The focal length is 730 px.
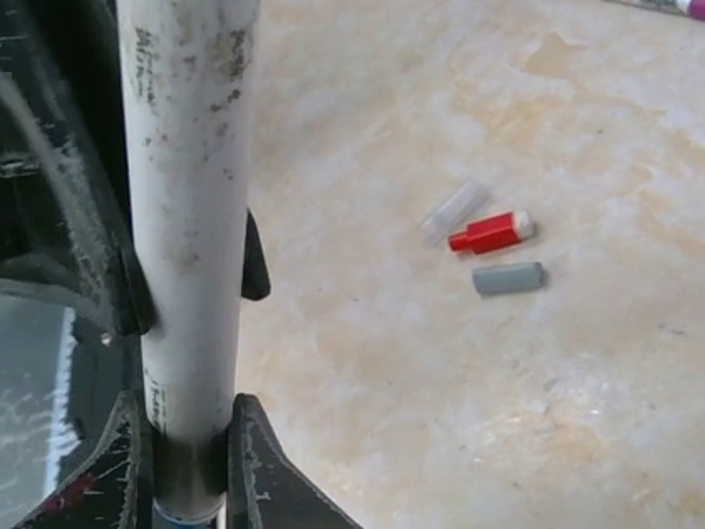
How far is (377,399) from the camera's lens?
36.6 centimetres

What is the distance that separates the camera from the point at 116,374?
46.1 cm

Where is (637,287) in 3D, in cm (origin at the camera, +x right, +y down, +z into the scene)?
(12.0, 1.1, 33.9)

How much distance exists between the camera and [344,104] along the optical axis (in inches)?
20.24

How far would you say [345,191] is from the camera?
46.3 centimetres

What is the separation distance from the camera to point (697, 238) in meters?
0.340

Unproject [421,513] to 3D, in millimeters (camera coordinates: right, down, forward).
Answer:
(29, 110, 323)

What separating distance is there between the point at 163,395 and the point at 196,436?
0.035 ft

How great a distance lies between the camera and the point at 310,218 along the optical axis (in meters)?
0.465

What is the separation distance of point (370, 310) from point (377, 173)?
0.327ft

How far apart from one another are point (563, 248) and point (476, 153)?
0.289 feet

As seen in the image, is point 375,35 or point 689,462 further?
point 375,35

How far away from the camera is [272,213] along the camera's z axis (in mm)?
487

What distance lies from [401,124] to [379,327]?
0.481ft

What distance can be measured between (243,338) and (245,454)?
33.2cm

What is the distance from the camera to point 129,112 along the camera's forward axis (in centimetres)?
8.2

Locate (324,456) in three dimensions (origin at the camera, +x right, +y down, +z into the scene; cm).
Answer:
(-1.5, 9.6, 36.2)

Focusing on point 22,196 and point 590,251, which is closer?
point 22,196

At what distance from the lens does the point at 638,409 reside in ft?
1.011

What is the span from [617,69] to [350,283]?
0.582 ft

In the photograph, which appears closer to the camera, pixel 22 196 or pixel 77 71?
pixel 77 71

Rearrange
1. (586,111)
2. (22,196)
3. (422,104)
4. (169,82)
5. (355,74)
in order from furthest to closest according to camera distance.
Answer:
1. (355,74)
2. (422,104)
3. (586,111)
4. (22,196)
5. (169,82)

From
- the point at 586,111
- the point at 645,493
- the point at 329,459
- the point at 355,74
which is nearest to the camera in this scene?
the point at 645,493
